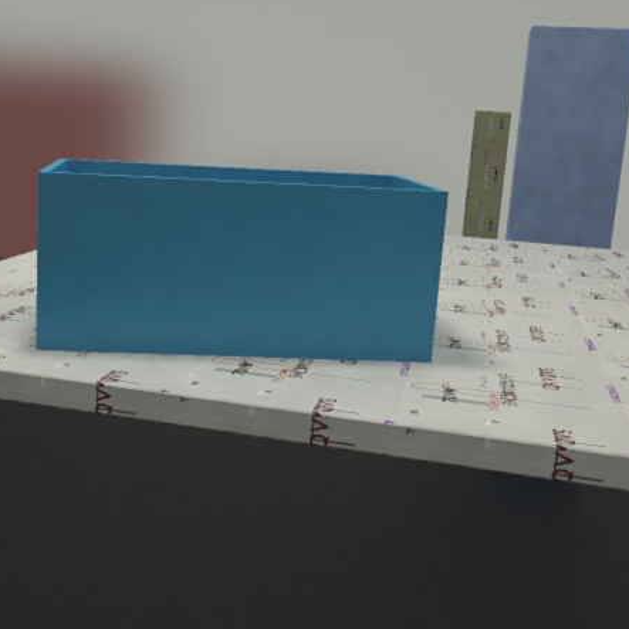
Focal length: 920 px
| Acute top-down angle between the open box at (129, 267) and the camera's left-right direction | 9° |
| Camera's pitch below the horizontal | 13° |
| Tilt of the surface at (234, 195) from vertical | 0° |
